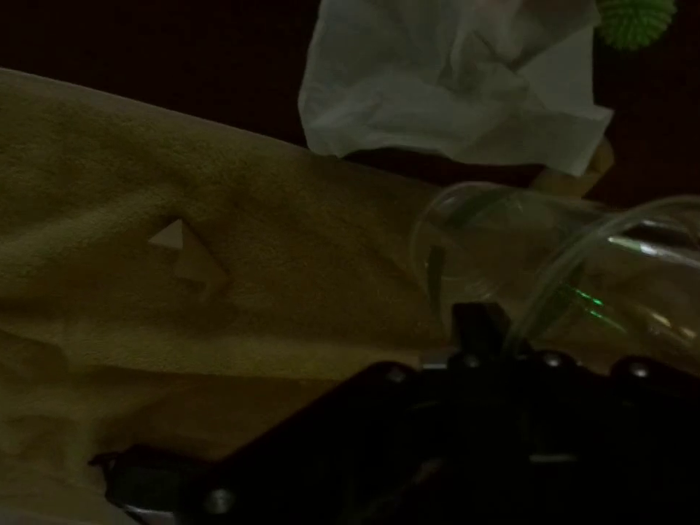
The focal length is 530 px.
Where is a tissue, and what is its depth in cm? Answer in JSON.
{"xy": [456, 95], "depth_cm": 30.8}
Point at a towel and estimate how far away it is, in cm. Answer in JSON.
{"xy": [98, 305], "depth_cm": 44.3}
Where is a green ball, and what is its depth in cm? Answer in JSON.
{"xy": [634, 21], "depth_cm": 27.0}
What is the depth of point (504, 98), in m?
0.31
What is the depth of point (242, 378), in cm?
48.0
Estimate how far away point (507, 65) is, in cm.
29.6
